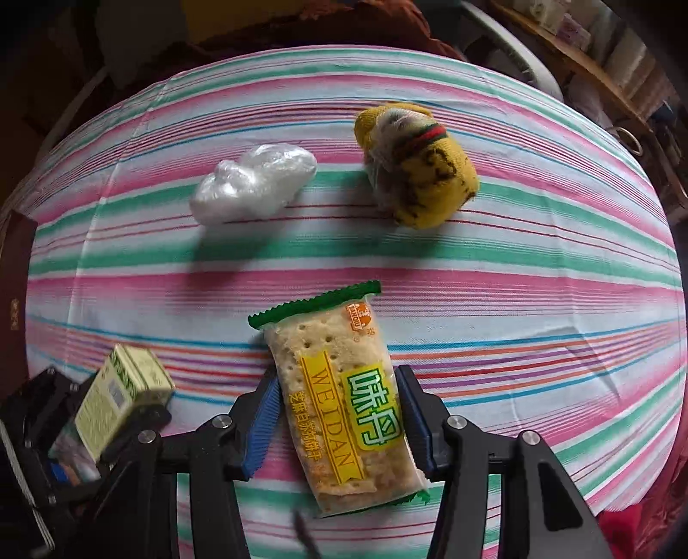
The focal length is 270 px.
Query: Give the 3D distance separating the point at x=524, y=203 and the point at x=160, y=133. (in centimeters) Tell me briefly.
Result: Somewhere around 28.2 cm.
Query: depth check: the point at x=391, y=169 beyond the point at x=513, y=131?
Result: Nope
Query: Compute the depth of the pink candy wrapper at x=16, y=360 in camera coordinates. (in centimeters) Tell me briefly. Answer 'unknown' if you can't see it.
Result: unknown
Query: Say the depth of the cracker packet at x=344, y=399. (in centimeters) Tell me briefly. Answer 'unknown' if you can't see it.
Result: 9.9 cm or so.
